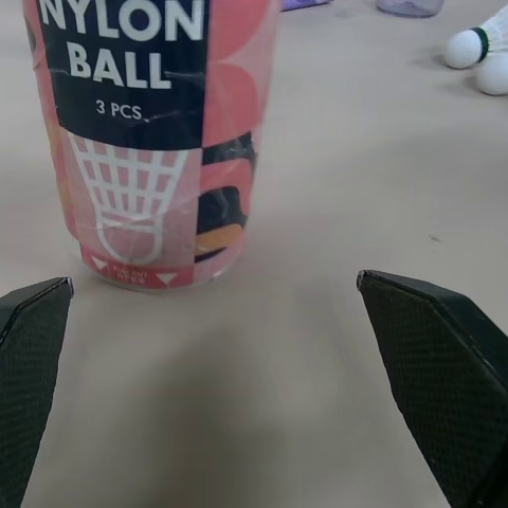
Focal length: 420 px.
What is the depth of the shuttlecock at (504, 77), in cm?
28.0
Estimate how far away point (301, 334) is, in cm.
12.6
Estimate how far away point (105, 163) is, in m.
0.107
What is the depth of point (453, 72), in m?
0.312
